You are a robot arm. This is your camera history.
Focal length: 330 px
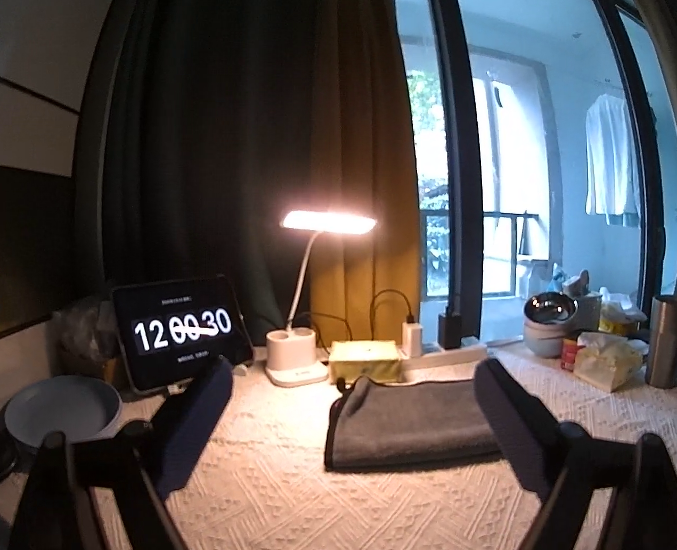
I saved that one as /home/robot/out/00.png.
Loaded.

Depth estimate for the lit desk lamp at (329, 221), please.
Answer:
18.9 in
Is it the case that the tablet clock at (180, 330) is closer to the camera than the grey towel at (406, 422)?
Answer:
no
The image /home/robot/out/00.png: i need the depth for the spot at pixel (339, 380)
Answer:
20.8 in
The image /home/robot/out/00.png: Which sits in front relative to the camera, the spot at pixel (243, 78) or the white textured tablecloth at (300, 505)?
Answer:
the white textured tablecloth at (300, 505)
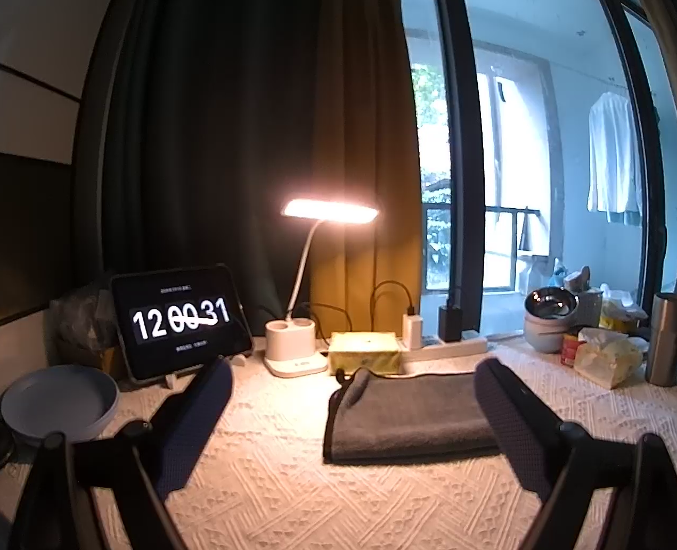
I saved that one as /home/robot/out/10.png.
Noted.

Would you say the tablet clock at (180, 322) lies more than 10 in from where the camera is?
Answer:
yes
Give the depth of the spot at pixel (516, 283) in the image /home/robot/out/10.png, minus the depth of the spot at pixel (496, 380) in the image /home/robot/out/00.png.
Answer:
86.2 in
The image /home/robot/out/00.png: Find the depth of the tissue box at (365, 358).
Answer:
21.0 in
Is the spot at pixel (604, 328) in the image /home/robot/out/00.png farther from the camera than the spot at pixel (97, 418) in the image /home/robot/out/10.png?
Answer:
yes
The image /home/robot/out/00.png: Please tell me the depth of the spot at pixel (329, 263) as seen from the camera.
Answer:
25.3 in
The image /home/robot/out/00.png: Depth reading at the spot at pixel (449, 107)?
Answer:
28.8 in
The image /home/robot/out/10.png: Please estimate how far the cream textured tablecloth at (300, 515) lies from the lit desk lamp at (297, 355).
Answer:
13.7 in
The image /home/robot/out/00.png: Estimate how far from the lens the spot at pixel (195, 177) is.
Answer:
23.6 in
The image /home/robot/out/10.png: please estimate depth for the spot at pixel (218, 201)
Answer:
23.8 in
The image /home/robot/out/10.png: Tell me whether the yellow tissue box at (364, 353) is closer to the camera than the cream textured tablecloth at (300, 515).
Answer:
no
